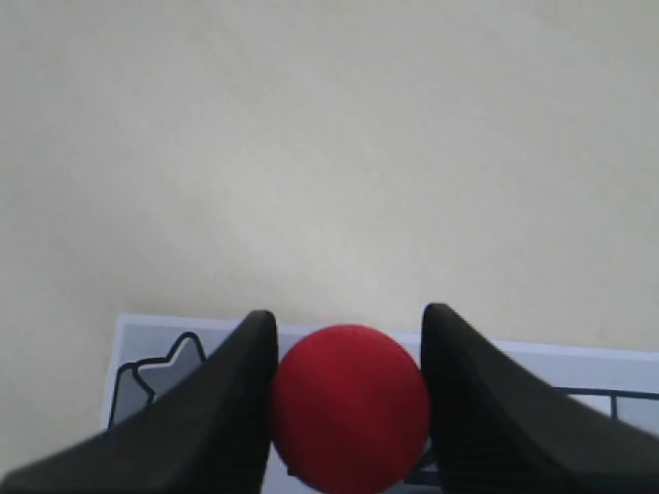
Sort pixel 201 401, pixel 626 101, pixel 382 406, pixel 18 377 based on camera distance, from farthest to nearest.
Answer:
pixel 626 101 > pixel 18 377 > pixel 382 406 > pixel 201 401

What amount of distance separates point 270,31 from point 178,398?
0.670ft

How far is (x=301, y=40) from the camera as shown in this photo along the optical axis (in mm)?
242

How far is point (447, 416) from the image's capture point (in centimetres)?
9.7

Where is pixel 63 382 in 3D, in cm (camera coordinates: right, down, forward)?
(-10.4, 6.1, 20.0)

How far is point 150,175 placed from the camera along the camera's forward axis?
0.22 metres

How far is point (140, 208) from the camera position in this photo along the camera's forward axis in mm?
220

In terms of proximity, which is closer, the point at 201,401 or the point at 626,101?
the point at 201,401

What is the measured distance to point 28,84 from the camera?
237mm

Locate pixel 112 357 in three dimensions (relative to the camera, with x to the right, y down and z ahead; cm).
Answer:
(-8.5, 5.1, 20.1)

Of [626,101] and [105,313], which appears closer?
[105,313]

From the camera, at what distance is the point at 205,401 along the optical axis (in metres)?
0.08

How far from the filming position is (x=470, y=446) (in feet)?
0.27

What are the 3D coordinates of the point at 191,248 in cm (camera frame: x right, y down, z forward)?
(-5.8, 0.9, 21.5)

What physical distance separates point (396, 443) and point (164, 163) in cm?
16.8

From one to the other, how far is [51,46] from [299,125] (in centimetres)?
12.5

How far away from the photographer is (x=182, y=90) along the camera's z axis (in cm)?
23.6

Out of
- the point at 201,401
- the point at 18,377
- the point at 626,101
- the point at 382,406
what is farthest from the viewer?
the point at 626,101

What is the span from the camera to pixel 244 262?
21.3 cm

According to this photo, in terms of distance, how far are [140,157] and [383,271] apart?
0.12 m

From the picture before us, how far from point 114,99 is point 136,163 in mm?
34

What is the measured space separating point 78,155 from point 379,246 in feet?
0.46

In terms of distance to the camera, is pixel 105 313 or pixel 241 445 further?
pixel 105 313
